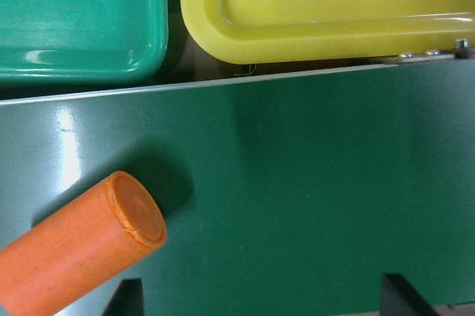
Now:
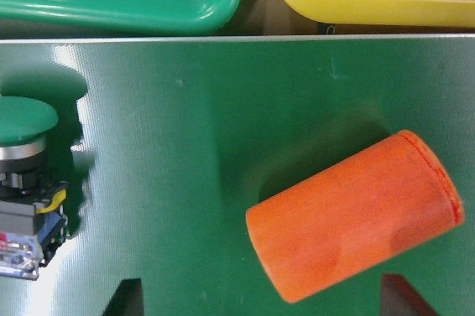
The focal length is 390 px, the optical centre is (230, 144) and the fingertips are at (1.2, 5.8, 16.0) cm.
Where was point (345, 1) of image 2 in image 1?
[253, 45]
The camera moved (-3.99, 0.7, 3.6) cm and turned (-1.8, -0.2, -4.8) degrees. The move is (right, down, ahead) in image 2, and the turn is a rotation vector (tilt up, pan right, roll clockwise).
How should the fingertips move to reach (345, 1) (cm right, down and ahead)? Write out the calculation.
Same point in image 1: (253, 45)
Lens distortion: small
With the camera's turn undone = (253, 45) rotated by (1.8, 0.2, 4.8) degrees = (263, 34)
Parallax in x = 263 - 345 = -82 px
Pixels from centre = 263 - 230 = 33 px
Depth = (focal length × move right - pixels from centre × move ahead) / parallax = (390 × (-3.99) - 33 × 3.6) / (-82) = (-1556.1 - 118.8) / (-82) = -1674.9 / (-82) = 20.4 cm
Right of the camera = (x - centre x) × depth / focal length = (345 - 230) × 20.4 / 390 = 6.0 cm
Down from the camera = (y - centre y) × depth / focal length = (1 - 144) × 20.4 / 390 = -7.5 cm
Offset = (right, down, depth) - fingertips = (6.0, -7.5, 20.4) - (1.2, 5.8, 16.0) = (4.8, -13.3, 4.4) cm
Is that point where the fingertips would close? no
